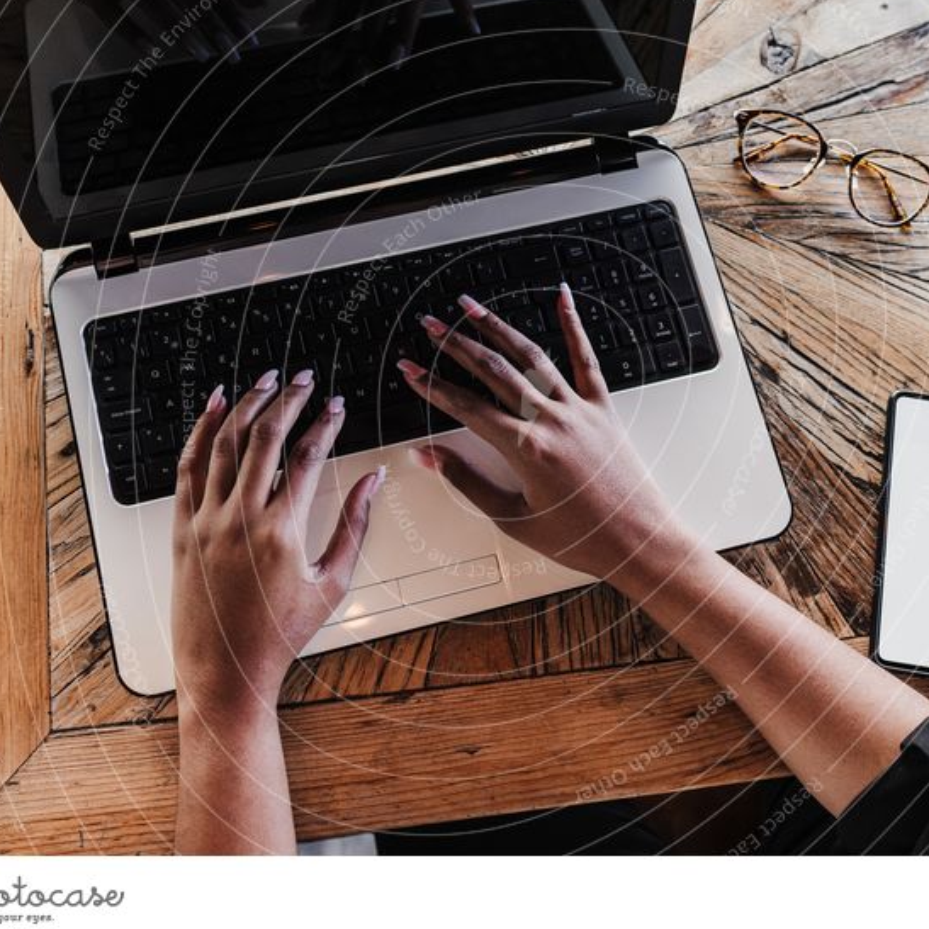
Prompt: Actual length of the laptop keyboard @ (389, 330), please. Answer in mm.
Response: around 328 mm

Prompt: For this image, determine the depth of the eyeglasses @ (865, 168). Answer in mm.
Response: 716 mm, roughly.

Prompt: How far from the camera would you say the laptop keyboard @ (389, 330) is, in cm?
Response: Looks like 66.2 cm.

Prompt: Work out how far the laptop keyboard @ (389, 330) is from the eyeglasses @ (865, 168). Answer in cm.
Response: roughly 29.4 cm

